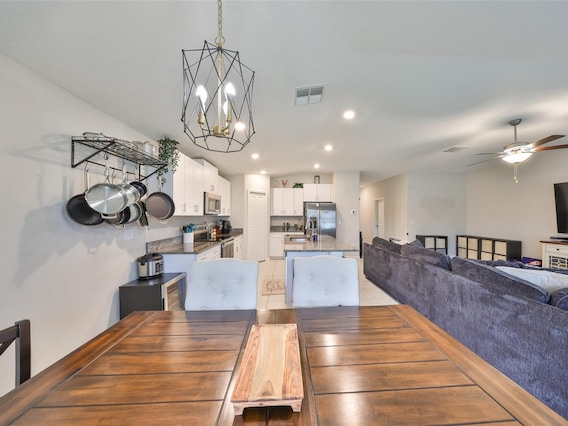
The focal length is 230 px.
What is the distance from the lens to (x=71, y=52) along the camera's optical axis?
172 cm

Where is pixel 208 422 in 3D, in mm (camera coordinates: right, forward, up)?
(-217, 695, -612)

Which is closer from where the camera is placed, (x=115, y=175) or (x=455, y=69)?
(x=455, y=69)

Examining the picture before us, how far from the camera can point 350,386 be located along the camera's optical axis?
0.82 metres

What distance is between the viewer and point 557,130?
135 inches

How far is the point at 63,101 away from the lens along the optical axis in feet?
6.92

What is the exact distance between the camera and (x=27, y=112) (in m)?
1.83

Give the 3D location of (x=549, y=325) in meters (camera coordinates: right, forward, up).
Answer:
(1.67, 1.37, -0.70)

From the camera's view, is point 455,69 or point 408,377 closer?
point 408,377

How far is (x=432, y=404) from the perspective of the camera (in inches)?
28.7

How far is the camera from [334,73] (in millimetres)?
2013

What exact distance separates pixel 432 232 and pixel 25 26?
7.91 meters

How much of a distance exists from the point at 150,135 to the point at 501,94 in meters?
4.24

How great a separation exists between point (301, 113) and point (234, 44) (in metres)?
1.22

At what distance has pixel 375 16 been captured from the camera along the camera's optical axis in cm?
144

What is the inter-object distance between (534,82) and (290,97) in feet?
7.78

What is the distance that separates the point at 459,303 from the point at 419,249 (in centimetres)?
98

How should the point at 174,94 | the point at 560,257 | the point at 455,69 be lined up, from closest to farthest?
the point at 455,69
the point at 174,94
the point at 560,257

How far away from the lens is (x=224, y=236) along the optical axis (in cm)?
528

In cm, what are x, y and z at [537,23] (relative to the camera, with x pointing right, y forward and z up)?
(168, 145, 125)

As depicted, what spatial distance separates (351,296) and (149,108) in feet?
8.92

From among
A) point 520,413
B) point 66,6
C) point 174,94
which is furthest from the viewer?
point 174,94

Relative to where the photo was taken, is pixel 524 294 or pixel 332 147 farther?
pixel 332 147
